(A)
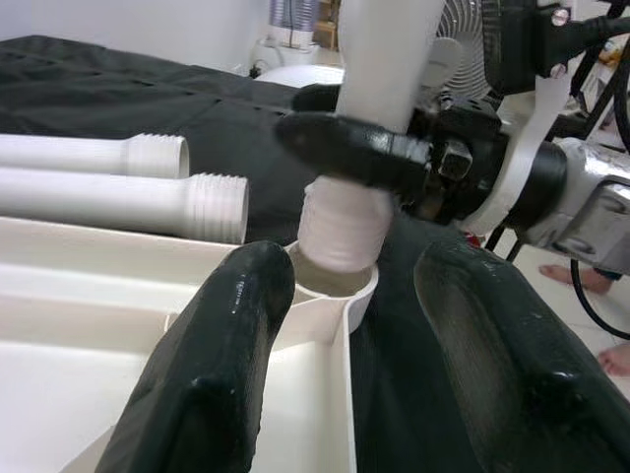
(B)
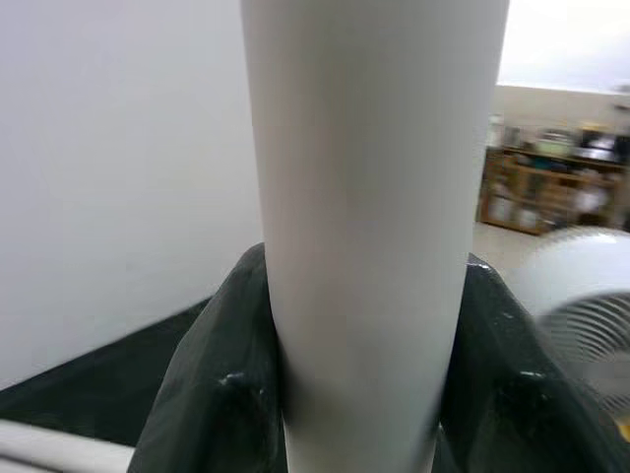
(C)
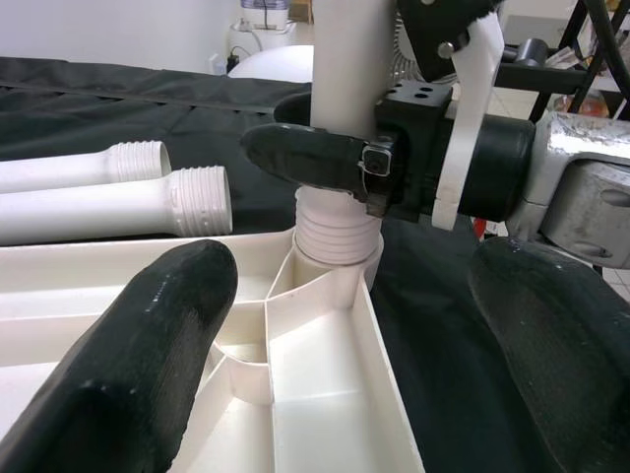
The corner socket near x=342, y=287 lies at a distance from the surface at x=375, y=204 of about 7.4 cm.
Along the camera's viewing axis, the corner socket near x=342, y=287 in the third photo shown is 23.9 cm out.
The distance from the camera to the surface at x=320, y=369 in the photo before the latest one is 6.1 cm.
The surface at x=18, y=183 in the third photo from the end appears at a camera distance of 25.7 cm.
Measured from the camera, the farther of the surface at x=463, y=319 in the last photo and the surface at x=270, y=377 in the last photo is the surface at x=463, y=319 in the last photo.
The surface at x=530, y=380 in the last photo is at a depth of 7.5 cm.
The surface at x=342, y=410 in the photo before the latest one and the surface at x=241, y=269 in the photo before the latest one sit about 2.9 cm from each other.
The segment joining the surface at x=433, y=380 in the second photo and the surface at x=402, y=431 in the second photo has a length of 1.1 cm.
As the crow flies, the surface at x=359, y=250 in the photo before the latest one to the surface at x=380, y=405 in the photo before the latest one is 2.7 cm.
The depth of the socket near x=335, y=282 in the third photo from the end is 24.0 cm.
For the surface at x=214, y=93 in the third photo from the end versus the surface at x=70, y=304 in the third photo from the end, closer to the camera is the surface at x=70, y=304 in the third photo from the end.
